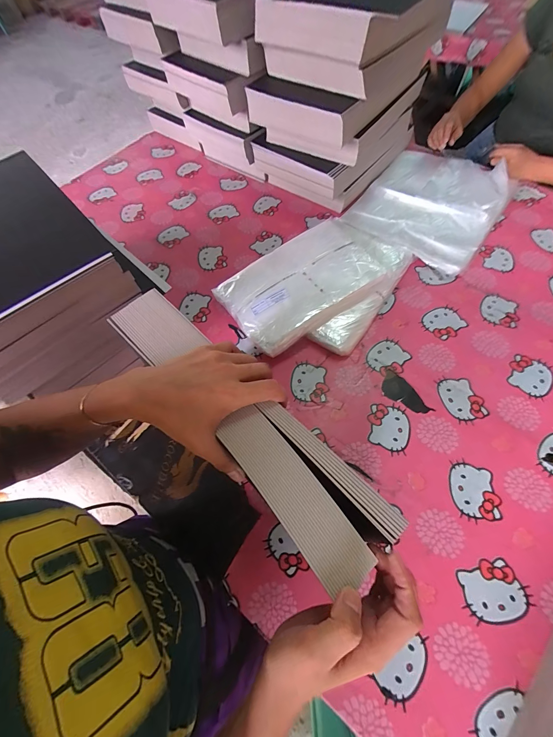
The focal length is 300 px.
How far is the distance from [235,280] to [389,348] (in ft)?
1.170

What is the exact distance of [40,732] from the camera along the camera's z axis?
16.4cm

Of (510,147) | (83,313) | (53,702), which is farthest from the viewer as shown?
(510,147)

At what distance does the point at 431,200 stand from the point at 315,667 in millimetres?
991

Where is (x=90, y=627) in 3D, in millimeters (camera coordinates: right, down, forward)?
(-129, 180, 211)

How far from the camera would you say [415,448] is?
0.524 meters

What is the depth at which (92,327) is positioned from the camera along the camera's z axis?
47.3 centimetres

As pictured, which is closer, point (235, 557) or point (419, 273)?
point (235, 557)

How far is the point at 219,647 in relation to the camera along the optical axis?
0.384 meters

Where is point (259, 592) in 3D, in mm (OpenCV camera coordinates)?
(-24, 325, 441)

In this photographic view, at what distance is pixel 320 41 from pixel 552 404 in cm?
89.0

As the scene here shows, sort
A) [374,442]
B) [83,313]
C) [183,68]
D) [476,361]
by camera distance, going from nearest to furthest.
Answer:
[83,313], [374,442], [476,361], [183,68]

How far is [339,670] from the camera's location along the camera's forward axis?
20.6 cm

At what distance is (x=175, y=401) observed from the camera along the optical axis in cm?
27.1

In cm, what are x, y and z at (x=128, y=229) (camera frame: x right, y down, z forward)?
(-42.2, -39.7, 86.7)

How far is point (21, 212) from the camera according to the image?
1.681ft

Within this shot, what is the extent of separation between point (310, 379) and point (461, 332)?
334mm

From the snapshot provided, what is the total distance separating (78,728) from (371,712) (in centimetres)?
38.1

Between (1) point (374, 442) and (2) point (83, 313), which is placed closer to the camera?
(2) point (83, 313)

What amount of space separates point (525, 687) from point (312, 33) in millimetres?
1170

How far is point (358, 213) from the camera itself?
0.832 m

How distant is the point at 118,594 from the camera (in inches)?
9.65

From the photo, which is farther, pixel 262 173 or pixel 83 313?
pixel 262 173
